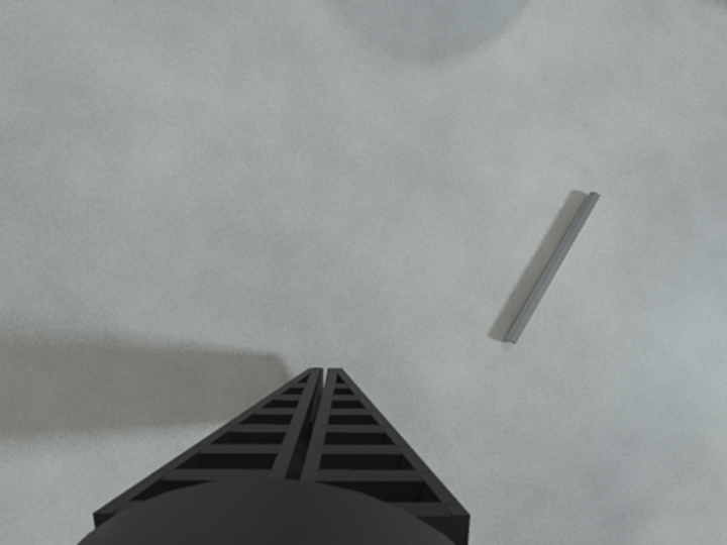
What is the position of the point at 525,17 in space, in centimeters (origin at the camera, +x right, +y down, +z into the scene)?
(5.2, -8.2, 13.4)

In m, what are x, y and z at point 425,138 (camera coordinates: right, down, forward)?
(0.019, -0.041, 0.127)

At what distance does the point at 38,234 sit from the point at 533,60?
0.153 m

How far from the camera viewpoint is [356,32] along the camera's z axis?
125mm

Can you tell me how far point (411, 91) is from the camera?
5.00 inches

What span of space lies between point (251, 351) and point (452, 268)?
0.063m

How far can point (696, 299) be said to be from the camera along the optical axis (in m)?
0.137

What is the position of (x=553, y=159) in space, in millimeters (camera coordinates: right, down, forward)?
(61, -36, 133)

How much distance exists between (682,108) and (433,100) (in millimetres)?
87

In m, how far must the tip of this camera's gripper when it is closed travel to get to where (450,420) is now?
0.039

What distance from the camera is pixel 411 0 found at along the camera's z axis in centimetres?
12.9

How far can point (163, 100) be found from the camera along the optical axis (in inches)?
4.56

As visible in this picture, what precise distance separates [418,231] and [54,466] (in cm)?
11.5

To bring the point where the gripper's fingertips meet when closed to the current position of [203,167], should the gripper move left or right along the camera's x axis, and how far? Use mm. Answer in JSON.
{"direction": "left", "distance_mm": 35}

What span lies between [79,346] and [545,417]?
0.134m

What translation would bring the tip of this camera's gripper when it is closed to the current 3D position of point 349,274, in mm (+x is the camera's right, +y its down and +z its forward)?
(6, -33, 8)

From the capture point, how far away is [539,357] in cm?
12.8

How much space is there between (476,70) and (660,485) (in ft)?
0.470

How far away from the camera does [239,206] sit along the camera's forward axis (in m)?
0.117

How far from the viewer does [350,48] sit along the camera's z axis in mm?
125

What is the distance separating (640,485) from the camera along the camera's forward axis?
0.131 metres
